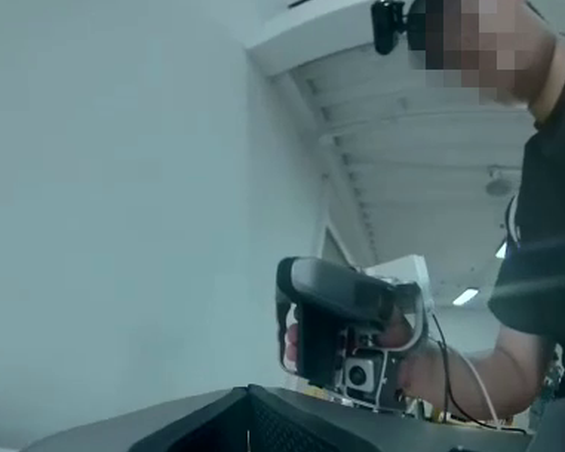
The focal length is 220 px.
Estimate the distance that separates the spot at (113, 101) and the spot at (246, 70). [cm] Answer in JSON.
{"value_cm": 91}
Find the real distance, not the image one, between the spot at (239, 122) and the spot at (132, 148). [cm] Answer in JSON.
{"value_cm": 63}
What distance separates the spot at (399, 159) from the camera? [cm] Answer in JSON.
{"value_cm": 178}
